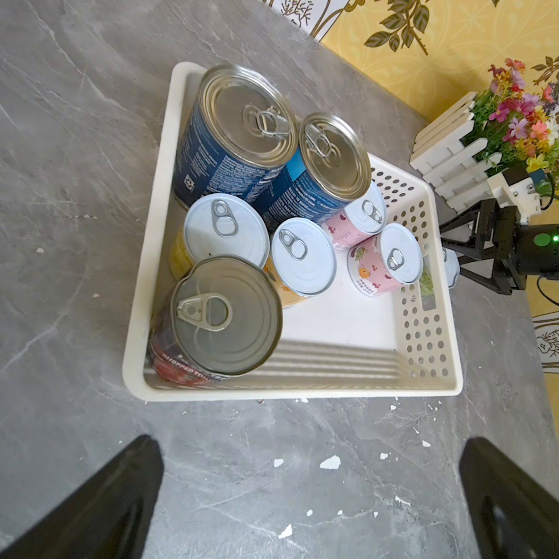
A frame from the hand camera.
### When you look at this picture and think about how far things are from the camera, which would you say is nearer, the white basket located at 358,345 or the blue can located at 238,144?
blue can

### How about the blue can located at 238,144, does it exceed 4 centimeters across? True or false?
true

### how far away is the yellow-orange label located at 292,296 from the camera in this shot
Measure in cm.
30.5

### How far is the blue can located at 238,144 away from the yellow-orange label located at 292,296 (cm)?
13.4

